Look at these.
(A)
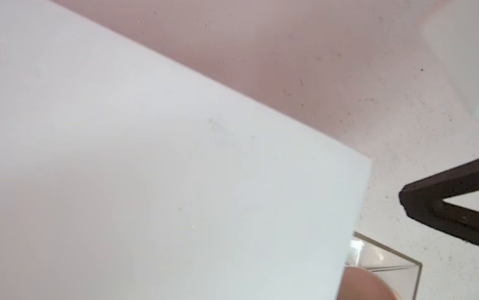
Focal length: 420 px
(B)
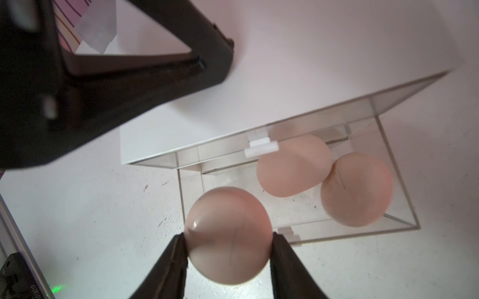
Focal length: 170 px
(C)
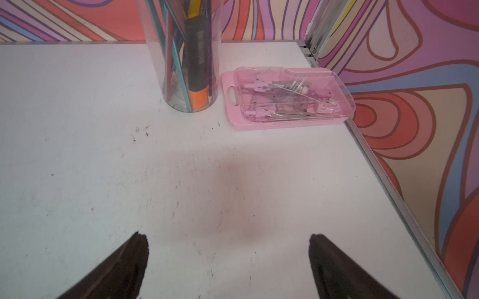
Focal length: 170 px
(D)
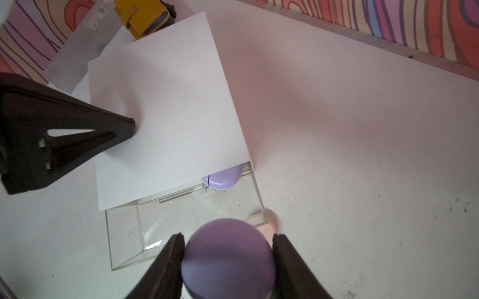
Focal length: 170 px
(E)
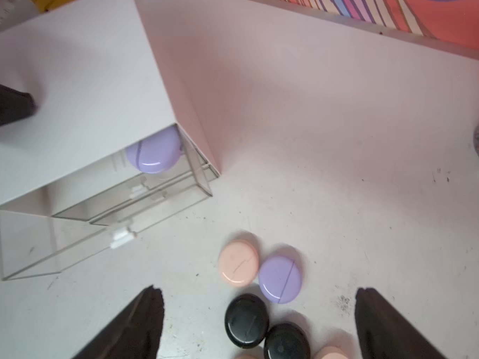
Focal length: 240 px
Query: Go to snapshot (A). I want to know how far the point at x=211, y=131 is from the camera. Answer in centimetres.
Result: 11.8 centimetres
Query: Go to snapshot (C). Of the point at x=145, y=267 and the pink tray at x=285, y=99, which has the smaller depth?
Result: the point at x=145, y=267
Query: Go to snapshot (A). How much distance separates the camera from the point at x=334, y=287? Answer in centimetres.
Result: 11.5 centimetres
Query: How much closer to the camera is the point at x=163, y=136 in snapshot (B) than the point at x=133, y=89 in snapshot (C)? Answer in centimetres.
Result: 17.3 centimetres
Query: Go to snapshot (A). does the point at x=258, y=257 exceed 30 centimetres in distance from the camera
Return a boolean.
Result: false
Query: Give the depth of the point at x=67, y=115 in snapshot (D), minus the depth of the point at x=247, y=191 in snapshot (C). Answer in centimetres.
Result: -9.0 centimetres
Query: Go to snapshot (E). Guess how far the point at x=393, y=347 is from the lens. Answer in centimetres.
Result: 6.8 centimetres
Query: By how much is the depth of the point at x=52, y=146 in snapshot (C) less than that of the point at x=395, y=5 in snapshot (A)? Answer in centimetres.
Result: 15.8 centimetres
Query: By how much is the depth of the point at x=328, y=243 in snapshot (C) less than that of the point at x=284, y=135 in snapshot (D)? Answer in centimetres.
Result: 21.2 centimetres
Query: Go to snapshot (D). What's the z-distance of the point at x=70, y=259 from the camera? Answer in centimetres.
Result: 31.1 centimetres
